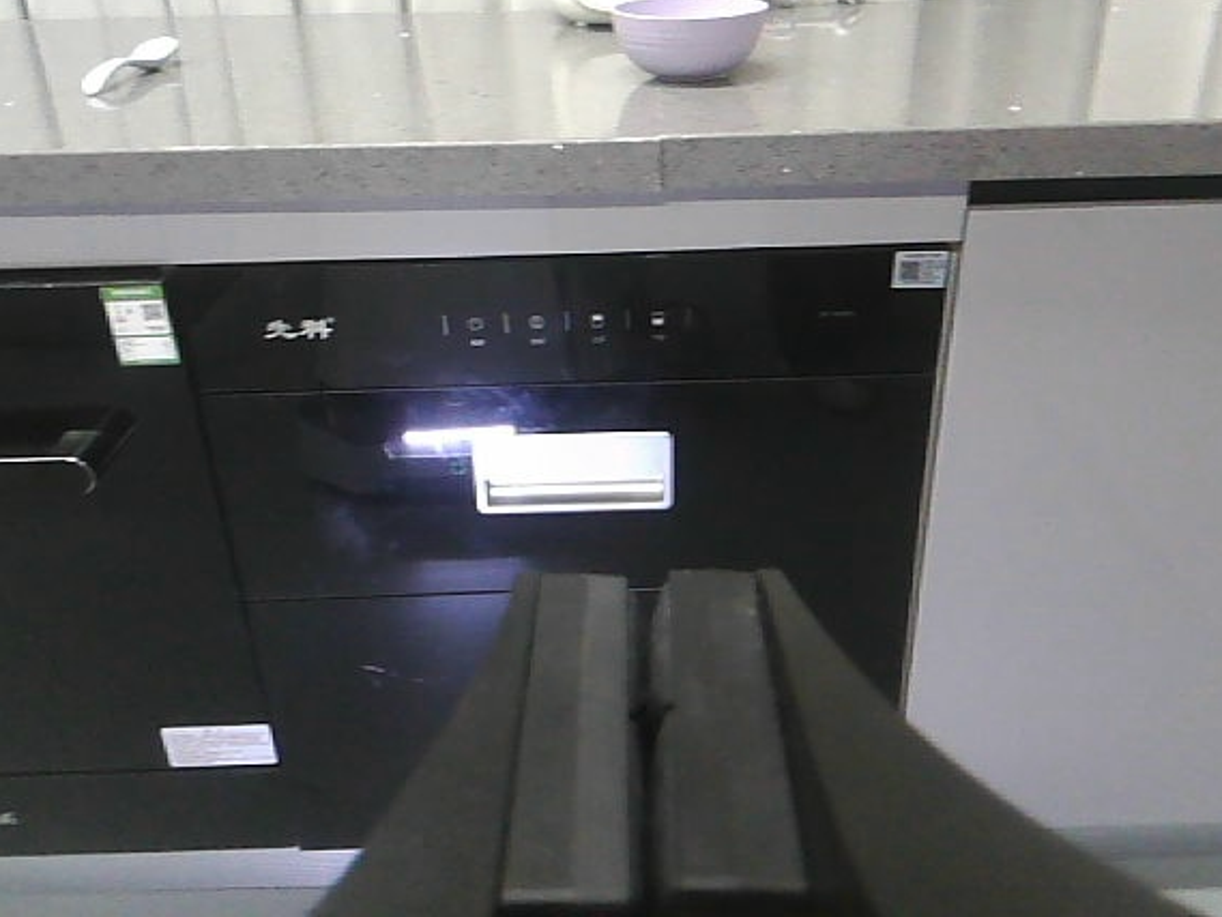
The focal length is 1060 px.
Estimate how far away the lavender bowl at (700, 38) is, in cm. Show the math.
Real span ≈ 11.7 cm
Endpoints: (617, 38), (757, 38)
Apparent span = 757 - 617 = 140 px
Distance from the camera = focal length × real span / apparent span = 1060 × 11.7 / 140 = 88.6 cm
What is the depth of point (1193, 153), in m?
0.77
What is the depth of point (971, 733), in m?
1.02
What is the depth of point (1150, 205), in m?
0.79
